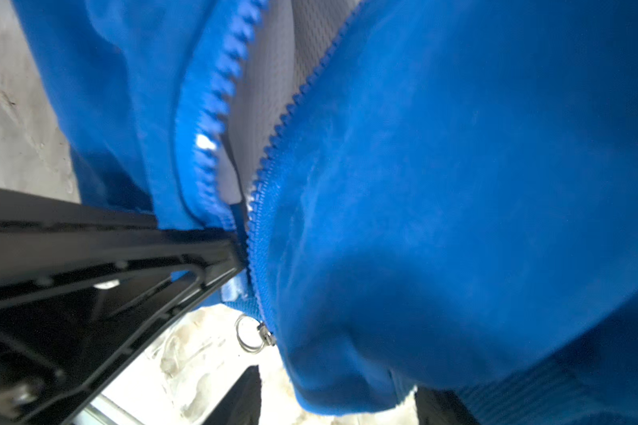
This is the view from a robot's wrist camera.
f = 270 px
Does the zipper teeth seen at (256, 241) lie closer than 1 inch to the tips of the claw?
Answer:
no
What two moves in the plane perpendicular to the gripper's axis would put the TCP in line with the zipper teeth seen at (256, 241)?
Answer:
left 1.1 inches / up 1.7 inches
